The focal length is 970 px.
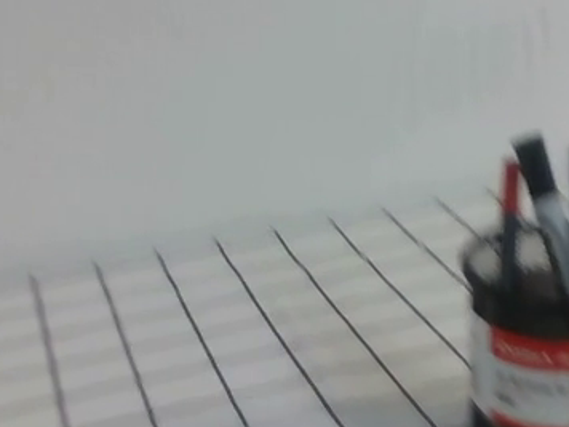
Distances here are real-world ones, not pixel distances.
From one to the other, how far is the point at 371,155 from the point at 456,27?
0.12 metres

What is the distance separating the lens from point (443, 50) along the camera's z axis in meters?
0.78

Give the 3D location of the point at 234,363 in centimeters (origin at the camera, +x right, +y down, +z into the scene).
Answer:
(-3.1, 9.4, 60.0)

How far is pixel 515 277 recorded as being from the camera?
1.562 ft

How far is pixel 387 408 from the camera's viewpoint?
544 mm

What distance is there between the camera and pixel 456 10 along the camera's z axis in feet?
2.52

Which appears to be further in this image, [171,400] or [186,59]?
[186,59]

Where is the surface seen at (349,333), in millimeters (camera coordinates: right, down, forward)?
(42, 78, 624)

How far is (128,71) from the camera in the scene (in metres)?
0.70

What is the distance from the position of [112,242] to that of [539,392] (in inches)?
15.27

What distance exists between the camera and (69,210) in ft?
2.38

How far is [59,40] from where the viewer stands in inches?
26.70

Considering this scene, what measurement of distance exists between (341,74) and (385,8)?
0.06m

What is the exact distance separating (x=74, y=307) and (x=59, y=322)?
0.068ft

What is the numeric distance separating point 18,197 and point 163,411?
0.24 metres

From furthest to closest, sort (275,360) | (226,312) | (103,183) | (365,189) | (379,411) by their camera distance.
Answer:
(365,189)
(103,183)
(226,312)
(275,360)
(379,411)

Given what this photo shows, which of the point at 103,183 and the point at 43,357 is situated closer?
the point at 43,357

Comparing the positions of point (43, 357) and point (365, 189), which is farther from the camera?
point (365, 189)

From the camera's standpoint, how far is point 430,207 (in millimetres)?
796

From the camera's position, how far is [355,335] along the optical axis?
24.47 inches

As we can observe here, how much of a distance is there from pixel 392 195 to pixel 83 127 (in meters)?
0.27

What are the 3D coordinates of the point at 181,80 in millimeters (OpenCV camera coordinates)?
(-76, -98, 717)

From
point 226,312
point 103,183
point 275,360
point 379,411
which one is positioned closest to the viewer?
point 379,411
